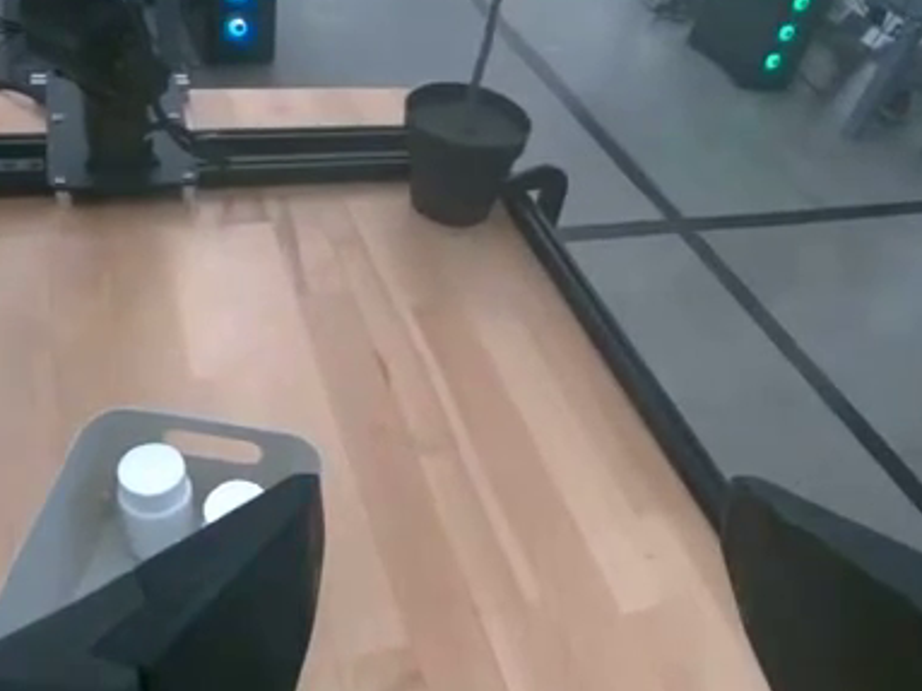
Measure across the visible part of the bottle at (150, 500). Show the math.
True span ~ 3.8 cm
Opposite edges: (119, 506), (190, 494)
Apparent span = sqrt((190 - 119)**2 + (506 - 494)**2) = 72 px
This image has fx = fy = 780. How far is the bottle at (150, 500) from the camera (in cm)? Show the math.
Depth = focal length * true span / apparent span = 780 * 3.8 / 72 = 41.2 cm
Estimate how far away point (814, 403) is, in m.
2.03
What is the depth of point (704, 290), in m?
2.30
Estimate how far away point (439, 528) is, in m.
0.54
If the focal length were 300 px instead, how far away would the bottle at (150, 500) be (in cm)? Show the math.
Depth = focal length * true span / apparent span = 300 * 3.8 / 72 = 15.8 cm
